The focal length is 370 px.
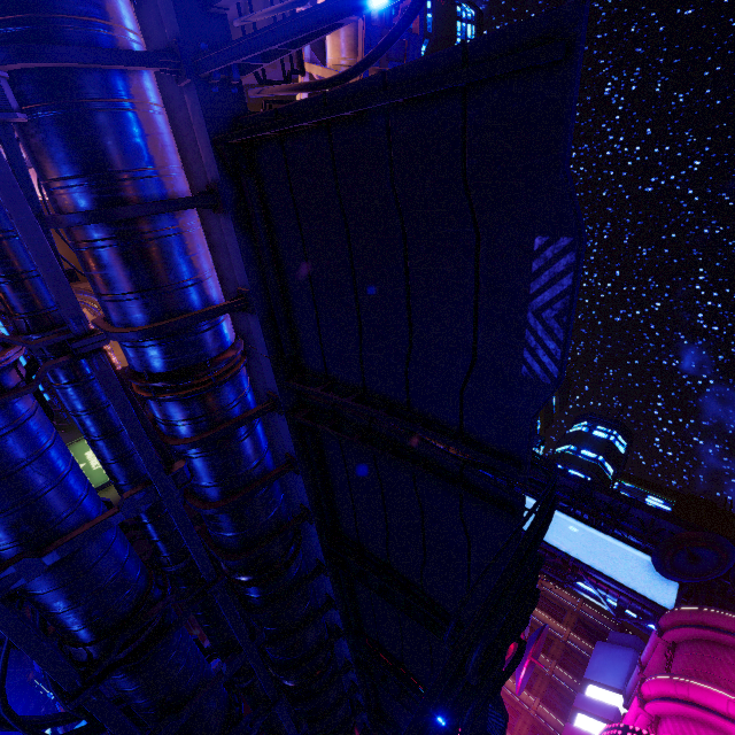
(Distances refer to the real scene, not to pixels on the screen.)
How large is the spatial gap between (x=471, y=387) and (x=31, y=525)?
5916mm

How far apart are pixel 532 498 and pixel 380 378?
37.7 metres

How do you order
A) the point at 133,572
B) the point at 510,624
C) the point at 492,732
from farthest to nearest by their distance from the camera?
the point at 492,732
the point at 133,572
the point at 510,624

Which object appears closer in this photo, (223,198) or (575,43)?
(575,43)

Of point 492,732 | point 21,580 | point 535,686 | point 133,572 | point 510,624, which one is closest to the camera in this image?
point 510,624

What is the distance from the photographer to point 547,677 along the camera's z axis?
4256 centimetres

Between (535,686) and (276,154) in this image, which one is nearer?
(276,154)

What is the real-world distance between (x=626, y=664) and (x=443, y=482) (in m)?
40.2

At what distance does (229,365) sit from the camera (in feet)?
20.5

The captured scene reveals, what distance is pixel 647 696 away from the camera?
20.7m

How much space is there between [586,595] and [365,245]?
128 ft

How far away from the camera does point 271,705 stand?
9.15 meters

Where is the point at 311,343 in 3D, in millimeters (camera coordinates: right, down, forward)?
(-921, -389, 6078)

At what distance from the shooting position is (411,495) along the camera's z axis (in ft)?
19.9

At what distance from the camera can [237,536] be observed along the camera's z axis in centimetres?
748

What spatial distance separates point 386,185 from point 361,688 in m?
15.2

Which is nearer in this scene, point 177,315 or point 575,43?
point 575,43

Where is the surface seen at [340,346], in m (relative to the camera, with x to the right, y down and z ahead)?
(-0.41, -0.33, 5.63)

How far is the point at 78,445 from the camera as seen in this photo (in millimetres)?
28609

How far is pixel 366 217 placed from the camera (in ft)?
13.9

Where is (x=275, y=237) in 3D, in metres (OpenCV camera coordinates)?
(-1.37, -1.93, 5.43)

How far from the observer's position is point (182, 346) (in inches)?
219

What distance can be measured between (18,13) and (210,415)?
16.7 feet
